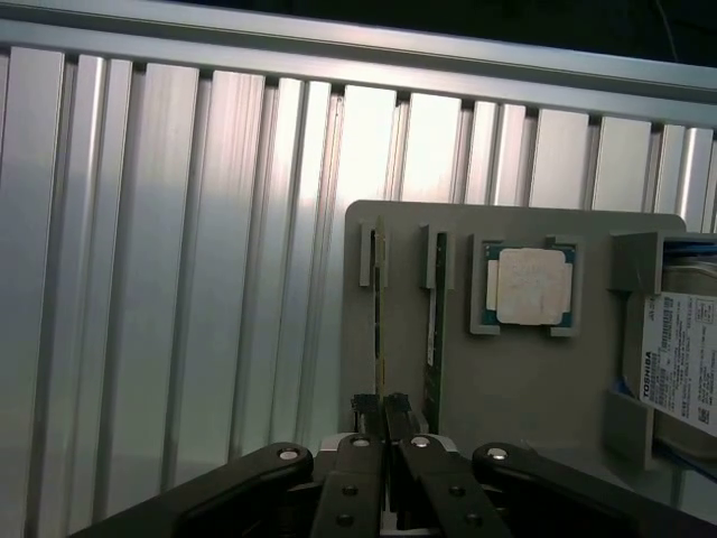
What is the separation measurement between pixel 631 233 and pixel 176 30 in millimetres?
293

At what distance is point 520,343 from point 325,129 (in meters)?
0.174

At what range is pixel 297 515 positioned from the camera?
97 millimetres

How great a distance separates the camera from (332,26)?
26.4cm

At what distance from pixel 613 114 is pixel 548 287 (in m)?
0.120

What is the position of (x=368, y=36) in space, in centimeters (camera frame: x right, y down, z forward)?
(0.7, -14.4, 26.5)

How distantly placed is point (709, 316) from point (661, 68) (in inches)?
6.54

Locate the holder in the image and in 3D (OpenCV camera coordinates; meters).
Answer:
(504, 382), at (0.088, 0.065, 0.263)

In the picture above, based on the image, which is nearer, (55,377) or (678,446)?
(678,446)

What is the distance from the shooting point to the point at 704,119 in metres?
0.273

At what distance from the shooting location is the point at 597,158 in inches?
10.70

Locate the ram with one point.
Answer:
(379, 325)

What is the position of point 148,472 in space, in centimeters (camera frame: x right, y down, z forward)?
(-12.7, 12.0, 26.6)

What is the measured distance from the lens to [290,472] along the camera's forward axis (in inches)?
3.73

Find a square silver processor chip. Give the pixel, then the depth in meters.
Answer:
(529, 286), 0.250 meters

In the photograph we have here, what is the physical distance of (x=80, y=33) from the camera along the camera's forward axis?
0.862 ft

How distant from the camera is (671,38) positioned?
44.55 inches

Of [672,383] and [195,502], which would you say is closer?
[195,502]

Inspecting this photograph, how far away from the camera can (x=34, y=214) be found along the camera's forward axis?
0.264 metres

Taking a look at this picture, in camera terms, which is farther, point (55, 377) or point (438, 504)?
point (55, 377)

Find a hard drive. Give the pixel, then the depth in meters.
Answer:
(682, 358), 0.213 meters
